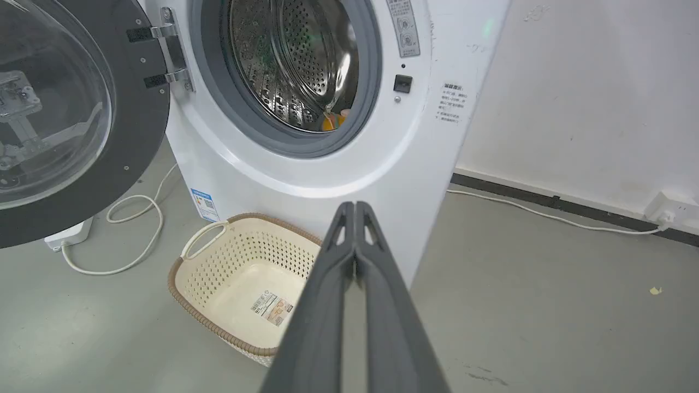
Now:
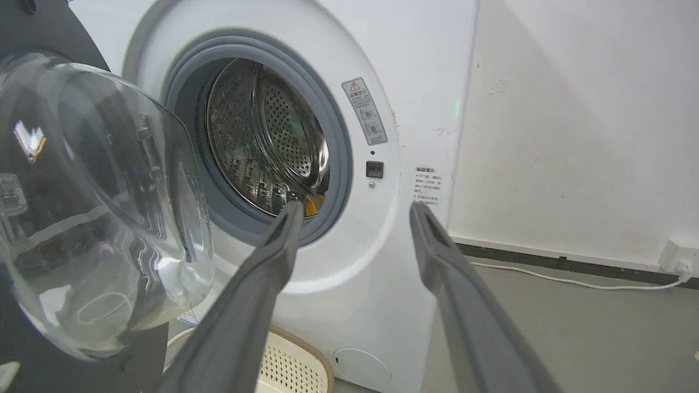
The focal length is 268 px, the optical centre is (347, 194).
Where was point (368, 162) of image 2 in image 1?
[397, 76]
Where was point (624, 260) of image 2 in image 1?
[613, 205]
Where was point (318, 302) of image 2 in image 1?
[333, 207]
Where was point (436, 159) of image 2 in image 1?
[465, 76]
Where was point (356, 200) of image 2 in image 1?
[379, 114]
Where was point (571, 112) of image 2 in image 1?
[603, 51]
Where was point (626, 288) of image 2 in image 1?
[607, 230]
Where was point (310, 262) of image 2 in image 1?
[325, 172]
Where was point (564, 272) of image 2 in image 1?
[555, 210]
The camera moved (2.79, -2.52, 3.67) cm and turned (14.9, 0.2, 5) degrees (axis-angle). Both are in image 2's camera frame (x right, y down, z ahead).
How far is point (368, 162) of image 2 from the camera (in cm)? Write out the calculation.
In image 1: (397, 76)
Lens distortion: small
Corrected for the turn = (397, 76) rotated by (-14.9, -0.2, -5) degrees = (386, 149)
Disparity in x = 386 - 368 = 18 px
Pixels from centre = 386 - 347 = 39 px
Depth = (focal length × move right - pixels from centre × move ahead) / disparity = (268 × 2.79 - 39 × 3.67) / 18 = (747.72 - 143.13) / 18 = 604.59 / 18 = 33.6 cm
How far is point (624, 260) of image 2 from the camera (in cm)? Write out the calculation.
In image 1: (613, 205)
Lens distortion: too large to triangulate
Depth by eye ≈ 75.0 cm
